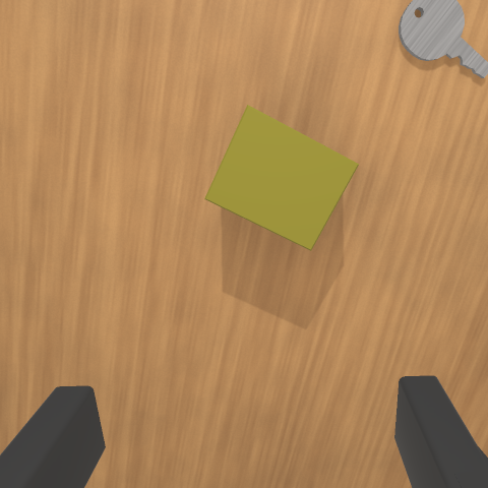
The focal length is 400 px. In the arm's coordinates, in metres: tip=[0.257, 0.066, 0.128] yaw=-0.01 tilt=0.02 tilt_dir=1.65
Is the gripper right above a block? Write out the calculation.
Block: at (280, 179)
Going straight down, the gripper lands at: (265, 262)
Offset right in the picture ≈ 0.010 m
Offset up in the picture ≈ 0.048 m
Picture right, in the arm's axes = (cos(yaw), sin(yaw)) = (cos(-0.01), sin(-0.01)) = (1.000, -0.010)
Picture up, in the arm's axes = (-sin(yaw), cos(yaw)) = (0.010, 1.000)
Move = offset right × picture right + offset up × picture up = 0.010 × (1.000, -0.010) + 0.048 × (0.010, 1.000) = (0.010, 0.048) m
Goal = tip + move = (0.257, 0.066) + (0.010, 0.048) = (0.267, 0.114) m
Length of the move = √(0.010² + 0.048²) = 0.049 m
Lined up (within 0.02 m)? 0.049 ≥ 0.02, so no
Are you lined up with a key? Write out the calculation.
Key: at (438, 34)
Going straight down, the gripper lands at: (265, 262)
Offset right in the picture ≈ 0.080 m
Offset up in the picture ≈ 0.105 m
Picture right, in the arm's axes = (cos(yaw), sin(yaw)) = (cos(-0.01), sin(-0.01)) = (1.000, -0.010)
Picture up, in the arm's axes = (-sin(yaw), cos(yaw)) = (0.010, 1.000)
Move = offset right × picture right + offset up × picture up = 0.080 × (1.000, -0.010) + 0.105 × (0.010, 1.000) = (0.081, 0.104) m
Goal = tip + move = (0.257, 0.066) + (0.081, 0.104) = (0.338, 0.170) m
Length of the move = √(0.081² + 0.104²) = 0.132 m
Lined up (within 0.02 m)? 0.132 ≥ 0.02, so no
